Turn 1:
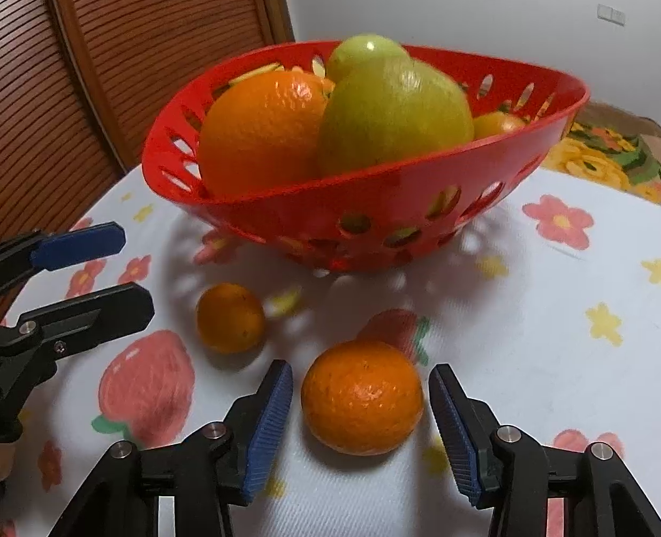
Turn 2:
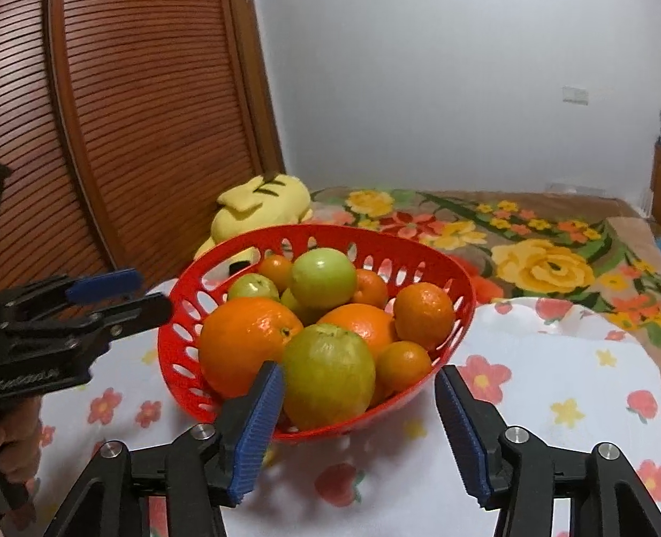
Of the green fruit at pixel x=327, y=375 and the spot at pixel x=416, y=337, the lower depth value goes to the green fruit at pixel x=327, y=375.
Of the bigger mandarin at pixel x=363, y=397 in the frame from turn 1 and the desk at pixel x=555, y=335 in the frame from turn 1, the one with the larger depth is the desk.
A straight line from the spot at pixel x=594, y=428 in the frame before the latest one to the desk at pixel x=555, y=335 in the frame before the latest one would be 5.2 centimetres long.
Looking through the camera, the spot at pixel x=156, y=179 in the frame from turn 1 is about 13.7 centimetres away.
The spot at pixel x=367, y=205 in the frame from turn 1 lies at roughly 8.9 centimetres from the camera.
